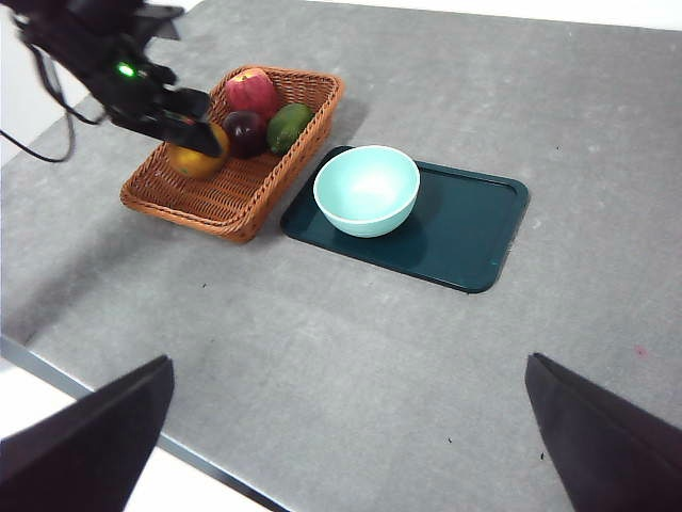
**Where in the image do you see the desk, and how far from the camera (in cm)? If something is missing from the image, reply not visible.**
(427, 352), 46.7 cm

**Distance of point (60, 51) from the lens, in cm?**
From the lens, point (60, 51) is about 43.1 cm away.

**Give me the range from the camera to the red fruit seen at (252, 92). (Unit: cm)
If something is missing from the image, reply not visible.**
Relative to the camera, the red fruit seen at (252, 92) sits at a depth of 66.0 cm.

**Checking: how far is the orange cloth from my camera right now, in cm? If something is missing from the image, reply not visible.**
not visible

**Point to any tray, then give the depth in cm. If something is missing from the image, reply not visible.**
(468, 228), 54.3 cm

